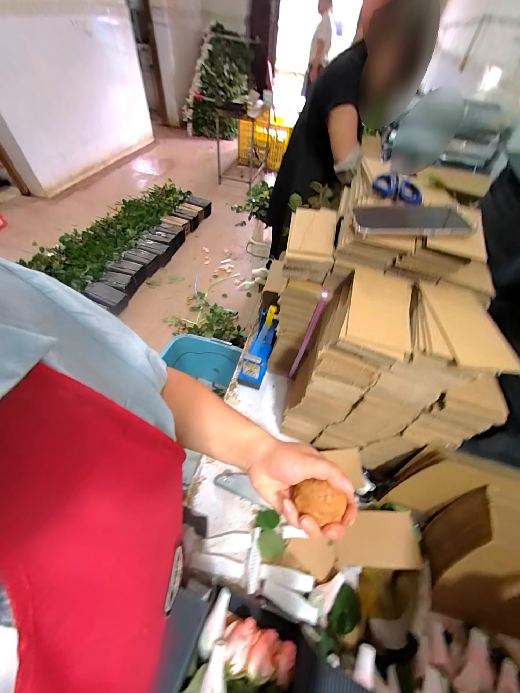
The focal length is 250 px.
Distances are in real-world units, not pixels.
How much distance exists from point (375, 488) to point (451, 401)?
0.901ft

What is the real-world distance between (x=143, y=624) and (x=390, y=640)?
0.427 metres

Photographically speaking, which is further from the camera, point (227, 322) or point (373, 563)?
point (227, 322)

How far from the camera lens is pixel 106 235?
227.8 cm

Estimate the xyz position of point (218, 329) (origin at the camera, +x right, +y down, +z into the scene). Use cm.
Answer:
(-30.1, -12.6, 182.1)

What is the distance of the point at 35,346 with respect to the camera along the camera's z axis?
14.4 cm

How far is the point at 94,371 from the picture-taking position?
7.67 inches

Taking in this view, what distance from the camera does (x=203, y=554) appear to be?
44.0 centimetres

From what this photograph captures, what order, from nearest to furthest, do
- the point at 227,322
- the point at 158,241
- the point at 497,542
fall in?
the point at 497,542
the point at 227,322
the point at 158,241

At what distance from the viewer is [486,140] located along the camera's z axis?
152.8cm

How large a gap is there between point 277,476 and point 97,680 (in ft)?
0.599

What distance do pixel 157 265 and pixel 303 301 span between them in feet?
6.879

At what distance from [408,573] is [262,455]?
38.2 centimetres

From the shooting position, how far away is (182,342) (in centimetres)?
134.6

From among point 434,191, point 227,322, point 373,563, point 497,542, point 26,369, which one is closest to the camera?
point 26,369

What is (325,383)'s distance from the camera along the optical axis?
0.388 metres

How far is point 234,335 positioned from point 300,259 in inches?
56.55

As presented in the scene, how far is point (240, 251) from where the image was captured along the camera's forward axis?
2784mm

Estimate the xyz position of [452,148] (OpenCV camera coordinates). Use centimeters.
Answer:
(122.8, -126.4, 160.2)

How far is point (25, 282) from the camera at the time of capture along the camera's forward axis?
0.527 feet

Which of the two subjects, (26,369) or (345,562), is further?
(345,562)

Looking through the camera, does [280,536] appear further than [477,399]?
Yes

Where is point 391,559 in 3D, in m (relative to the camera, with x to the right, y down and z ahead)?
(0.226, 0.367, 0.433)
